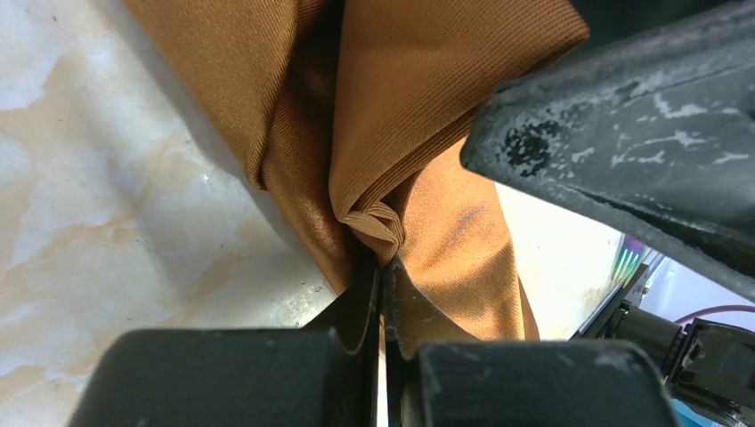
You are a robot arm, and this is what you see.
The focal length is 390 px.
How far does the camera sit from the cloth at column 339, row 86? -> 107 mm
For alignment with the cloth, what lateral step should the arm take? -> left: 12 mm
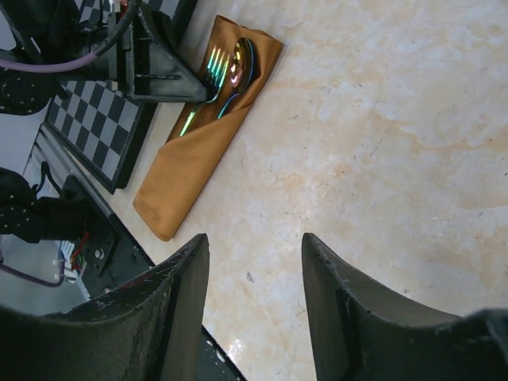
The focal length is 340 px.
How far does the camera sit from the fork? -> 374 mm
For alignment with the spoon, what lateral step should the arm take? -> left: 17 mm
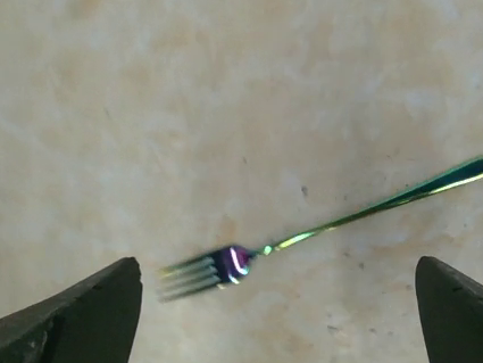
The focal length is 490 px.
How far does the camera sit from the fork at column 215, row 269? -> 315 mm
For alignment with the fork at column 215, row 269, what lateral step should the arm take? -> left: 44 mm
